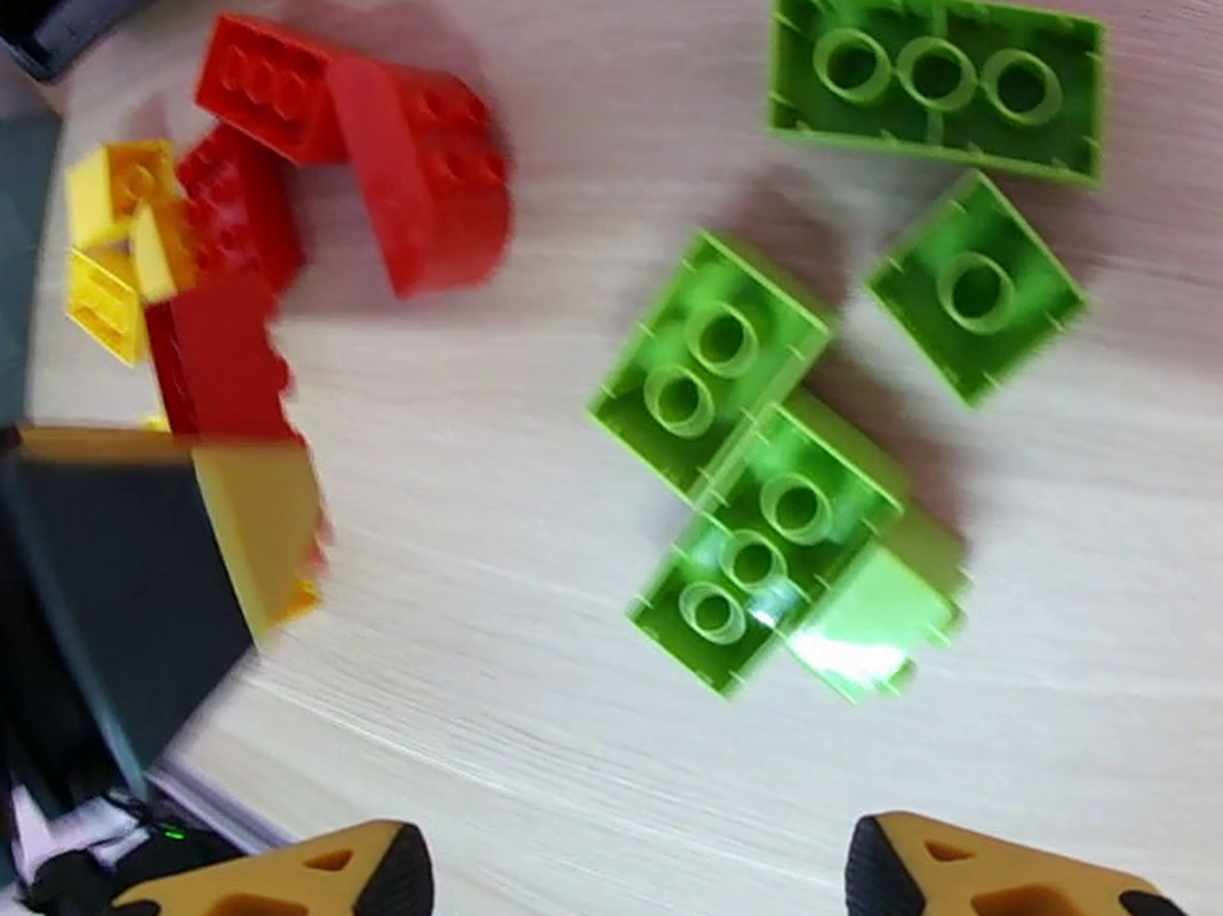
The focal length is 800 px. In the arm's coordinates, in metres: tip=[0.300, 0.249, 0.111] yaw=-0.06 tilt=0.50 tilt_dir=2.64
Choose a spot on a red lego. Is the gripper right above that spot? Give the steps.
Red lego: at (415, 127)
Spot straight below the gripper: (802, 626)
Error right in the image ≈ -0.089 m
Error up in the image ≈ 0.102 m
Image right, in the arm's axes = (cos(yaw), sin(yaw)) = (cos(-0.06), sin(-0.06)) = (0.998, -0.060)
Image up, in the arm's axes = (-sin(yaw), cos(yaw)) = (0.060, 0.998)
Move = error right × image right + error up × image up = -0.089 × (0.998, -0.060) + 0.102 × (0.060, 0.998) = (-0.083, 0.107) m
New position = tip + move = (0.300, 0.249) + (-0.083, 0.107) = (0.217, 0.356) m
Length of the move = √((-0.083)² + 0.107²) = 0.135 m
Lined up (within 0.02 m)? 0.135 ≥ 0.02, so no
